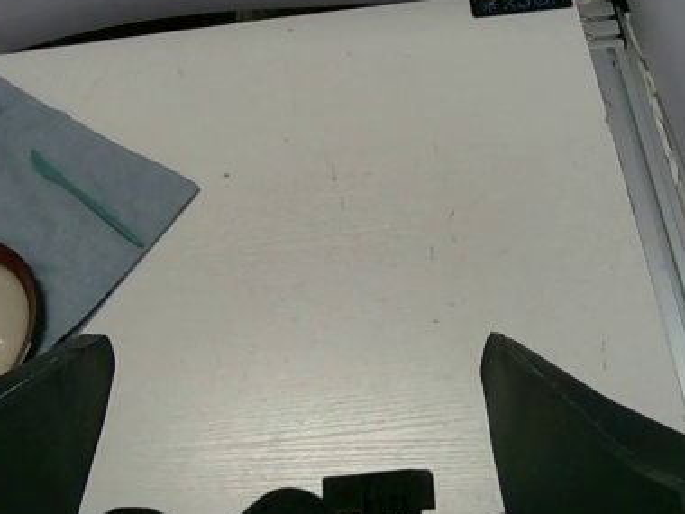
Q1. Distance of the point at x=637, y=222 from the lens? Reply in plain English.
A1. Approximately 66.4cm.

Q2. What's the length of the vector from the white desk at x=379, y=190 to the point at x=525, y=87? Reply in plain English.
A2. roughly 19.4cm

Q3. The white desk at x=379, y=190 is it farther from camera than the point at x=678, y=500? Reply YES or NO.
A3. YES

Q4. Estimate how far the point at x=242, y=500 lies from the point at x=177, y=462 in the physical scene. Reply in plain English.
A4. Just about 6.7cm.

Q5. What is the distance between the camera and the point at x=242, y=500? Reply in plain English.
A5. 57.2cm, roughly.

